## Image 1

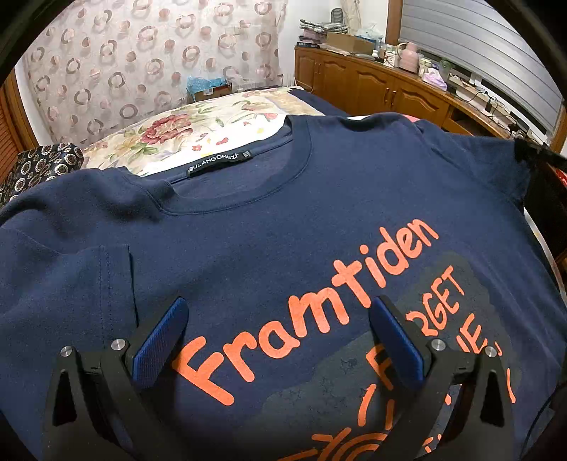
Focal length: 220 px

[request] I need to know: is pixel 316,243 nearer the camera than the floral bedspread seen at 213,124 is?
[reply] Yes
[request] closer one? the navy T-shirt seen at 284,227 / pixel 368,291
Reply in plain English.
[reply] The nearer one is pixel 368,291.
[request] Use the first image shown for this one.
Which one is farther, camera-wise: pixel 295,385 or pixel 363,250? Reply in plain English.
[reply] Pixel 363,250 is the more distant one.
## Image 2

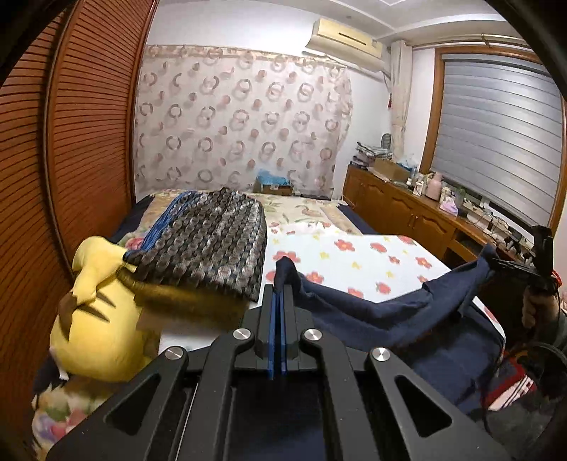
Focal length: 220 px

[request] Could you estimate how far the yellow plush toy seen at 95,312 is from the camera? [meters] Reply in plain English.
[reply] The depth is 0.301 metres.
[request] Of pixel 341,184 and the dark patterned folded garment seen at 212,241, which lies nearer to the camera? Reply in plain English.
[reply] The dark patterned folded garment seen at 212,241 is nearer.
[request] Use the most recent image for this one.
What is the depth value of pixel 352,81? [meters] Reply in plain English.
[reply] The depth is 1.754 metres.
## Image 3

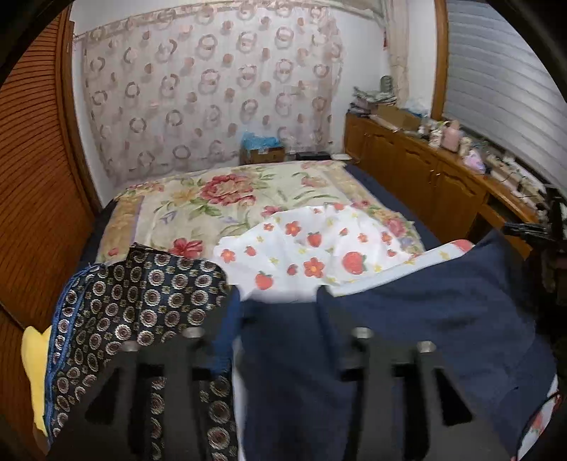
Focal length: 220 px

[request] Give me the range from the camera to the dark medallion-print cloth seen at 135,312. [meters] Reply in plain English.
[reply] Maybe 0.153 metres.
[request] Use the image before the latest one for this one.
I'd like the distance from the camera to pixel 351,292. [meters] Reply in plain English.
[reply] About 0.361 metres from the camera.
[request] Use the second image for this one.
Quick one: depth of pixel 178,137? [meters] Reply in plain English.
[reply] About 1.722 metres from the camera.
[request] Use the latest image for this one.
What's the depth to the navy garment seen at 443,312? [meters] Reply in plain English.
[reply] That's 0.224 metres.
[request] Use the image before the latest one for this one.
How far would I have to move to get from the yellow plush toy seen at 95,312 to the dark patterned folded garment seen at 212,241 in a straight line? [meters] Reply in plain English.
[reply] Looks like 0.296 metres.
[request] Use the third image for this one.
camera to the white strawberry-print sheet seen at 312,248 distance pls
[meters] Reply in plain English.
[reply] About 0.639 metres.
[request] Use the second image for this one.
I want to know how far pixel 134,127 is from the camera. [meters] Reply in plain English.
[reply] 1.544 metres or so.
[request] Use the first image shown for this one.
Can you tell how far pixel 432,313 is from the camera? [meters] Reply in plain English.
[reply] 0.107 metres or so.
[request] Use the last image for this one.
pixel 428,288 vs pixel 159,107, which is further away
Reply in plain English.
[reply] Pixel 159,107 is the more distant one.
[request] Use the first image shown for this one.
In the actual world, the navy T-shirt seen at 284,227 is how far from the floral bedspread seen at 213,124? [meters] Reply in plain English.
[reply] Straight line: 0.837 metres.
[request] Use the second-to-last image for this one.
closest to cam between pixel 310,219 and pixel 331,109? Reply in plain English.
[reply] It's pixel 310,219.
